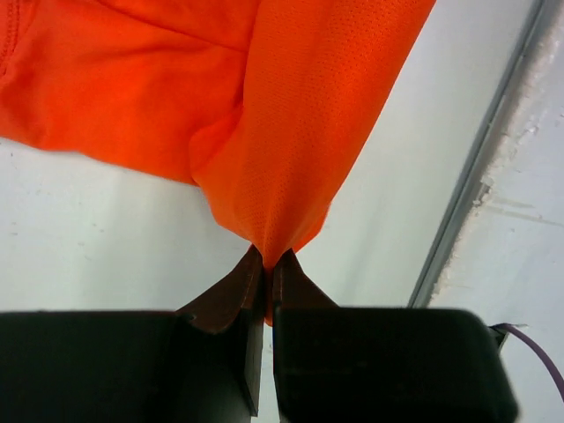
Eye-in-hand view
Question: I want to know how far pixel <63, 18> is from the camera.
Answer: Its depth is about 0.206 m.

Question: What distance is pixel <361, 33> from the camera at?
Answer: The depth is 0.096 m.

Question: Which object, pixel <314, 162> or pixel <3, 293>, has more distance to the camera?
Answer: Probably pixel <3, 293>.

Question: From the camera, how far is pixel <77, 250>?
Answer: Somewhere near 0.261 m.

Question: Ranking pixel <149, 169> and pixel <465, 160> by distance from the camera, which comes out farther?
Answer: The farther one is pixel <465, 160>.

